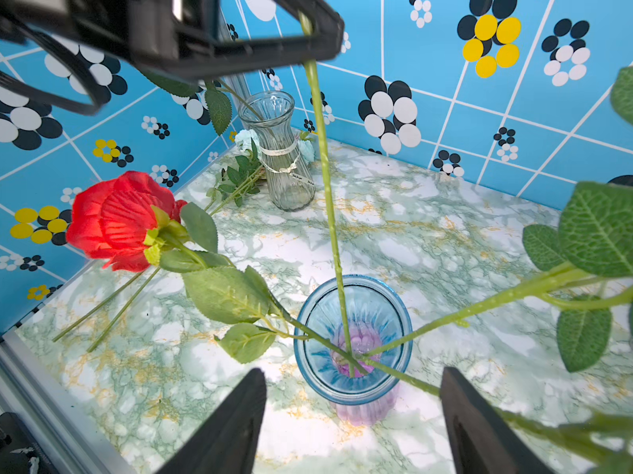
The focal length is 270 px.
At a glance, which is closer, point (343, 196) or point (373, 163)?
point (343, 196)

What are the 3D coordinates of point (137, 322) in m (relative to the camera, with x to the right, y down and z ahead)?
(-0.308, 0.139, 0.506)

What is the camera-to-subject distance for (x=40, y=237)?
1.907 feet

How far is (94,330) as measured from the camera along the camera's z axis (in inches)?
20.09

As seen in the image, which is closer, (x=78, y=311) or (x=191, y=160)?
(x=78, y=311)

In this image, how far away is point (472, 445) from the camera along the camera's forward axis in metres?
0.064

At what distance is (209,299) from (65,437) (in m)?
0.417

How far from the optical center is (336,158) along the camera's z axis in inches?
27.71

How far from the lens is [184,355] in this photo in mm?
461

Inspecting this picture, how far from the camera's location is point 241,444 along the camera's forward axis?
0.088 m

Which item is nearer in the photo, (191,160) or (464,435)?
(464,435)

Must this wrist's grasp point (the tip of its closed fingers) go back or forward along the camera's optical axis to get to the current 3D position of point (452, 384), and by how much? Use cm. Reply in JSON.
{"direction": "back", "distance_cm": 1.7}

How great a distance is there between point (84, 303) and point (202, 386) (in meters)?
0.296

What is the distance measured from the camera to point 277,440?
1.227 feet

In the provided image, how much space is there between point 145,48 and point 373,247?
468mm

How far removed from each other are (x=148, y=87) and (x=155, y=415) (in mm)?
614

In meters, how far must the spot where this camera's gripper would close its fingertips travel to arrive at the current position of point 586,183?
0.105

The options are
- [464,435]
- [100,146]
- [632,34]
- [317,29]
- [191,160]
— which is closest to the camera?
[464,435]

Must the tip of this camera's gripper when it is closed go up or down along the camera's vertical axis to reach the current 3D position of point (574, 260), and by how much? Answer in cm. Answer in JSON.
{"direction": "up", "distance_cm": 4.0}

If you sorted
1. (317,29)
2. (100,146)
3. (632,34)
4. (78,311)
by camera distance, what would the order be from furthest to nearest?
(100,146) → (78,311) → (632,34) → (317,29)

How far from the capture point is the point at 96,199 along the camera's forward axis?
20.3 cm

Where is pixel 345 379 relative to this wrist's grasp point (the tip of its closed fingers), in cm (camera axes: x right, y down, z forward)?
(1.5, 6.3, 12.7)

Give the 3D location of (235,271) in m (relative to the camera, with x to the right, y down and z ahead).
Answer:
(-0.059, 0.024, 0.208)

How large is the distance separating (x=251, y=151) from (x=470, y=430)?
2.295 feet

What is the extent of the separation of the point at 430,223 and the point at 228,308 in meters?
0.472

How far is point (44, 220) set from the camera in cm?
57.8

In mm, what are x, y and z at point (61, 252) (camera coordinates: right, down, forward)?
(-523, 29, 616)
